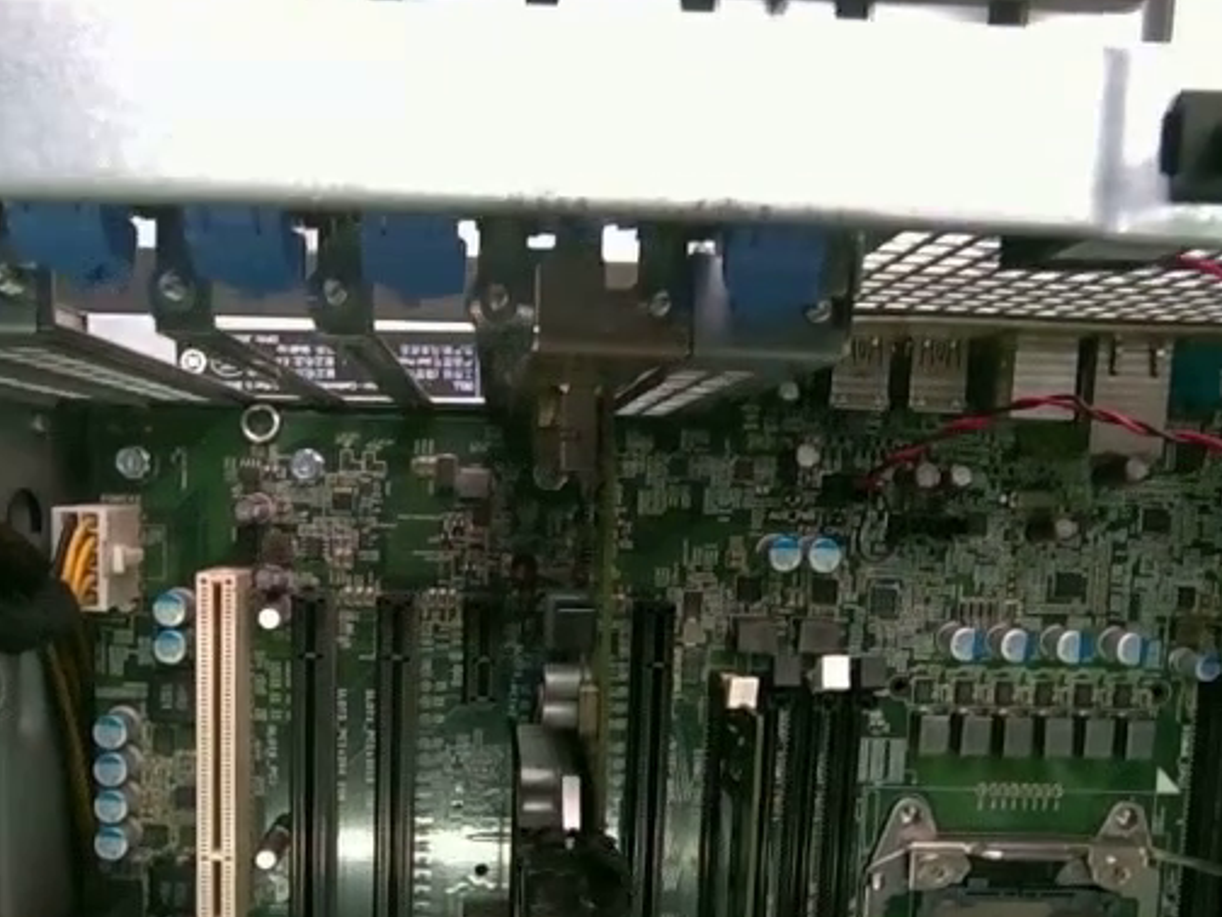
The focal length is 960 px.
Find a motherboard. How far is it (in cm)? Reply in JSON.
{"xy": [874, 692], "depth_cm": 22.1}
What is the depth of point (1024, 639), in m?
0.230
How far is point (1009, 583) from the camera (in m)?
0.234
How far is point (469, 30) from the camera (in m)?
0.077
